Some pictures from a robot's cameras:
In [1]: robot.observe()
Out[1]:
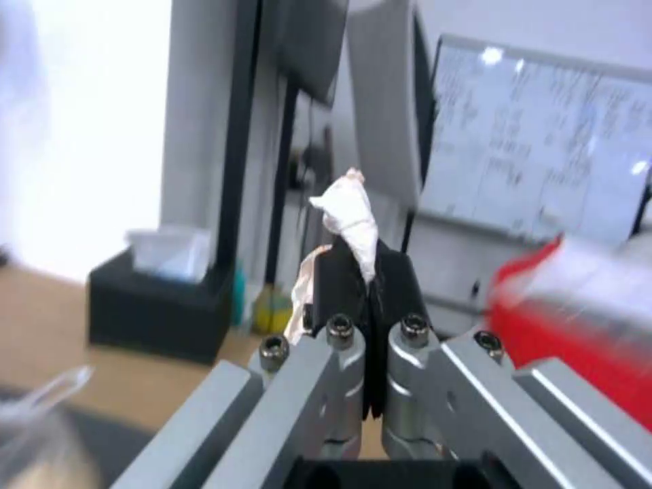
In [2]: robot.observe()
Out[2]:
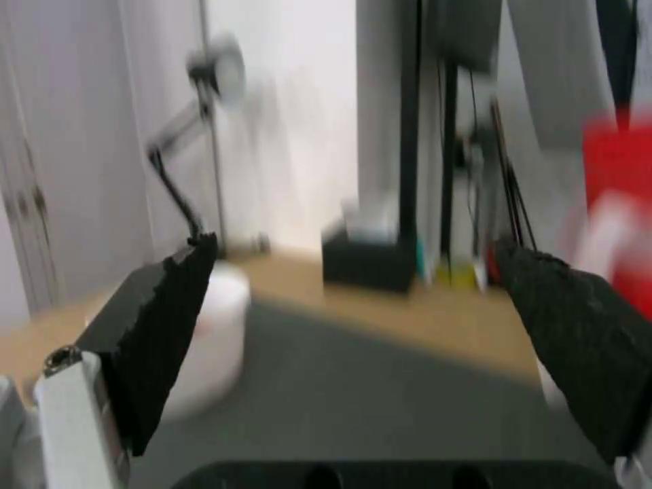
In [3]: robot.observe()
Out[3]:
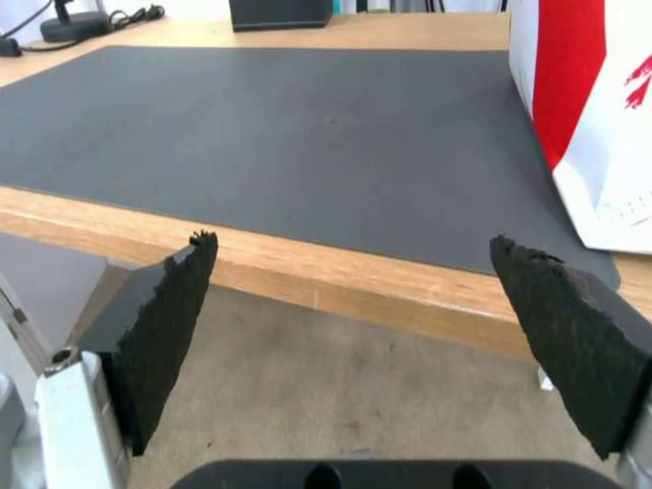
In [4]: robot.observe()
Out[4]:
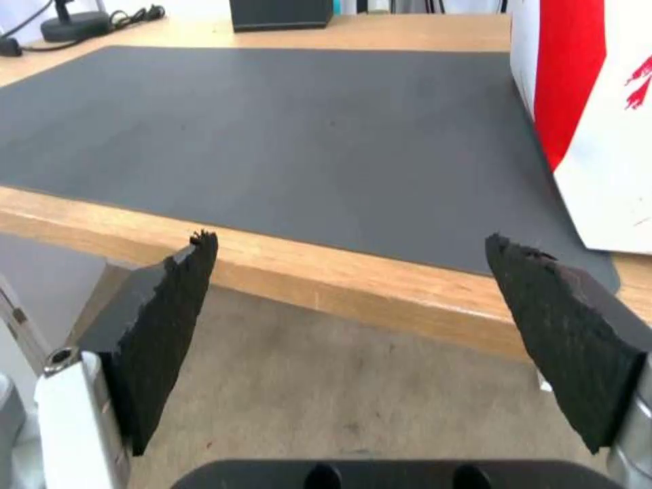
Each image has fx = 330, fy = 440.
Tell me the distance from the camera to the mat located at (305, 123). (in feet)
1.1
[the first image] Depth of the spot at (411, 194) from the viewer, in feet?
4.4
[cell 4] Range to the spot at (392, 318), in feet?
0.6
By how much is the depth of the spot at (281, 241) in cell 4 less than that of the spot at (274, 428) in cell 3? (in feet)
2.6
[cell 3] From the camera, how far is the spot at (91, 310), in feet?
4.2
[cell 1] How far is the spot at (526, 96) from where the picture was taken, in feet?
7.0
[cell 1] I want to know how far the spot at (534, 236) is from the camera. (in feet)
7.4
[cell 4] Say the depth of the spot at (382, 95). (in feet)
1.2
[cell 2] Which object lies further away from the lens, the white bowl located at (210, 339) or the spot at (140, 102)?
spot at (140, 102)
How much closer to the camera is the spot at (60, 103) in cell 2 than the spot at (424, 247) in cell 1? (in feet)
5.0
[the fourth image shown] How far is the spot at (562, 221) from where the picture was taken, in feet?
0.7
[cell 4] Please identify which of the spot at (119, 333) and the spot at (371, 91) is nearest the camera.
spot at (119, 333)
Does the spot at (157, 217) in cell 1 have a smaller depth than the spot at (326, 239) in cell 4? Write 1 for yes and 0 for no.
0
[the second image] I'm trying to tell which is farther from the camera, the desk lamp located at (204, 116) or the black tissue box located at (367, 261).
desk lamp
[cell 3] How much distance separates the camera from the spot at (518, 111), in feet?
1.0
